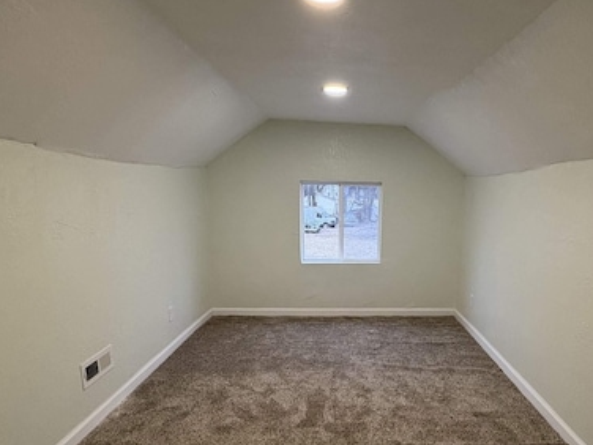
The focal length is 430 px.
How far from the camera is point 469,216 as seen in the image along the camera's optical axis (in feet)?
14.6

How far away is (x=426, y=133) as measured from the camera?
422 cm

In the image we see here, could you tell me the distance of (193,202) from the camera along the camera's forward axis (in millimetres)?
4538

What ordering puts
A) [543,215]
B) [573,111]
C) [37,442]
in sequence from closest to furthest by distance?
[573,111] < [37,442] < [543,215]

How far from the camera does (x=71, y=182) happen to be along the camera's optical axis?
2590 millimetres

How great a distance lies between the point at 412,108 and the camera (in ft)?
11.6

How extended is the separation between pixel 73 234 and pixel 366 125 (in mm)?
3117

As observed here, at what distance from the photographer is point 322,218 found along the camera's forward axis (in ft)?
16.8

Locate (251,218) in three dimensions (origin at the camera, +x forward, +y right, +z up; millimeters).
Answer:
(4937, -457, 24)

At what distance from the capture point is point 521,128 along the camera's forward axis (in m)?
2.47

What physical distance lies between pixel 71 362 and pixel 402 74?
2499 millimetres

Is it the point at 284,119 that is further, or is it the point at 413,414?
the point at 284,119

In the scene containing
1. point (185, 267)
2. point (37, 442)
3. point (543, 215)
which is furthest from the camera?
point (185, 267)

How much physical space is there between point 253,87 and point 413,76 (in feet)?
3.81

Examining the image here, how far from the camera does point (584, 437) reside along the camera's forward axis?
2.02 m

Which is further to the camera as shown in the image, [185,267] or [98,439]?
[185,267]

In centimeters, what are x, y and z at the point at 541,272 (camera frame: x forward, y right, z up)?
(266, 166, -33)

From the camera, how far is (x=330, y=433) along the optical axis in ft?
8.07

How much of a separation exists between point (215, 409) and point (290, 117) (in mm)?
2871

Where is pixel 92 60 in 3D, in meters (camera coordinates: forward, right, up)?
(1.96, -0.80, 0.64)

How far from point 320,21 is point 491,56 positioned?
0.86 m

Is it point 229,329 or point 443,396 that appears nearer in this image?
point 443,396

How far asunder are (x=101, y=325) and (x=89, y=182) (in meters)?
0.88
